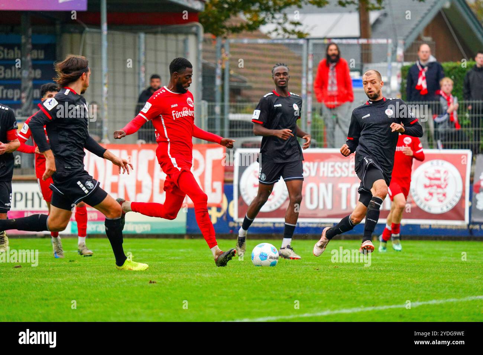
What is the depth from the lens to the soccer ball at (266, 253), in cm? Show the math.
Edges: (251, 255), (279, 255)
Actual span across the line of sight ≈ 34.2 cm
Span in pixels = 279 - 251 = 28 px
Focal length ≈ 710 px
Distance from the camera = focal length × actual span / span in pixels = 710 × 34.2 / 28 = 867.2 cm
